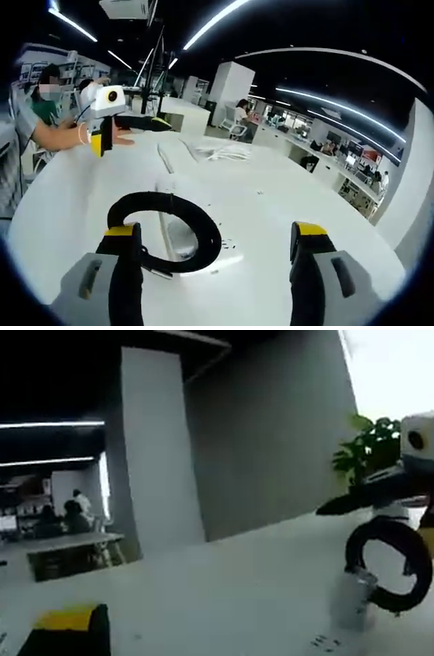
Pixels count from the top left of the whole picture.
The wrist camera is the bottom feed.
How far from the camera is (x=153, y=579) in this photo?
68.6cm

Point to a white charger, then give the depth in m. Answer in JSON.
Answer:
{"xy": [350, 600], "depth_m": 0.236}

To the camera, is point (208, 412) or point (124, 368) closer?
point (124, 368)

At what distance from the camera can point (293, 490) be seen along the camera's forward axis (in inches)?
109.84

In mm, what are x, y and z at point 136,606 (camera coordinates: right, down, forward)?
(-149, 202, 496)

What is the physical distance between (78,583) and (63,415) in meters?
4.220

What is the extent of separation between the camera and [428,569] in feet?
0.590

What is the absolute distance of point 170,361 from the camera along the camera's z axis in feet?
9.812

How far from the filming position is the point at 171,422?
2955mm

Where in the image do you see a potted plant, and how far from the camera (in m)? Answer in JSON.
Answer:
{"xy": [366, 448], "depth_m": 0.877}

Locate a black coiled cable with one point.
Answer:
(395, 561)

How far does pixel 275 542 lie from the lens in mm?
877

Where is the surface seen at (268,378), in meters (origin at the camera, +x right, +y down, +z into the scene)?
(0.517, -1.186, 2.889)

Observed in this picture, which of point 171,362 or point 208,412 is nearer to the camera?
point 171,362

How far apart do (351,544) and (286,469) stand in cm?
266.5

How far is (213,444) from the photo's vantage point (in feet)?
11.897

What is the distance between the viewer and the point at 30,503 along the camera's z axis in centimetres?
435.0

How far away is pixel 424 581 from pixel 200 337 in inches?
124.45

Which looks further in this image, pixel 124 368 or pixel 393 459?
pixel 124 368

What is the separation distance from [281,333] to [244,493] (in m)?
1.785
